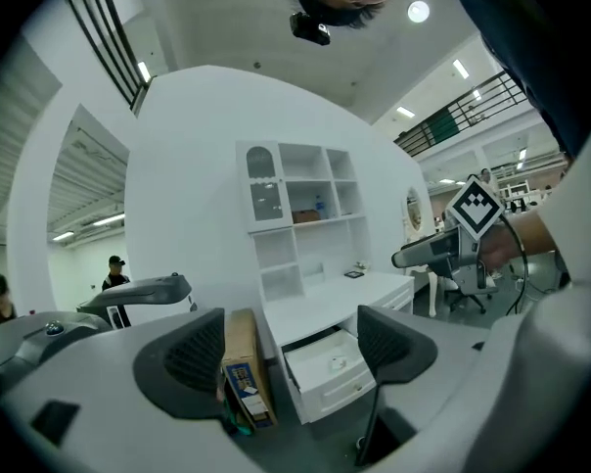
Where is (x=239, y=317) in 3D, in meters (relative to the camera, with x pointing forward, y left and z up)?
(1.125, 0.480, -0.697)

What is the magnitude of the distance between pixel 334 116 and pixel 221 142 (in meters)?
1.618

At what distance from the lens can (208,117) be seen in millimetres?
1338

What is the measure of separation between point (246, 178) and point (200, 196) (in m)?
0.594

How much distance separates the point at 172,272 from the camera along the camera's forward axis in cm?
109.7

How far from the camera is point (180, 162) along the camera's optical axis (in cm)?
121.6

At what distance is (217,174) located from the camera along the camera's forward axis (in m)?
1.293

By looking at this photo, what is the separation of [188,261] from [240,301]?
0.588m

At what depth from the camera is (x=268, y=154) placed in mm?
1078

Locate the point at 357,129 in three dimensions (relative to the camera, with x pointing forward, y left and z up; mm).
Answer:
(1849, -940, 1613)

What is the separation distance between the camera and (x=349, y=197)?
60.03 inches

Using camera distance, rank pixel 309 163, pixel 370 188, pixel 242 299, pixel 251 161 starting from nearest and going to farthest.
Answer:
pixel 251 161 < pixel 242 299 < pixel 309 163 < pixel 370 188

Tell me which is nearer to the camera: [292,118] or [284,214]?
[284,214]

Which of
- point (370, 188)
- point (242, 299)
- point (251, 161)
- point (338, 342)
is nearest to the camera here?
point (338, 342)

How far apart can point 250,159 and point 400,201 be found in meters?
2.068

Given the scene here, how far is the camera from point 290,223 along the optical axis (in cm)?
104.5

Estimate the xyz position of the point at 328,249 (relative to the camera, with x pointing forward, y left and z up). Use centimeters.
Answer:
(143.9, -32.5, -12.6)

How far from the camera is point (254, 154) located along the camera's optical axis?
41.26 inches

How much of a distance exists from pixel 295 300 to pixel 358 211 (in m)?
1.055

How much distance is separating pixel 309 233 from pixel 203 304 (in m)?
1.187

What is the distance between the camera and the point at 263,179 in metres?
1.038

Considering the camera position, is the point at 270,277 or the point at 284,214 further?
the point at 270,277

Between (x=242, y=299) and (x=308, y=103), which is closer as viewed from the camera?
(x=242, y=299)
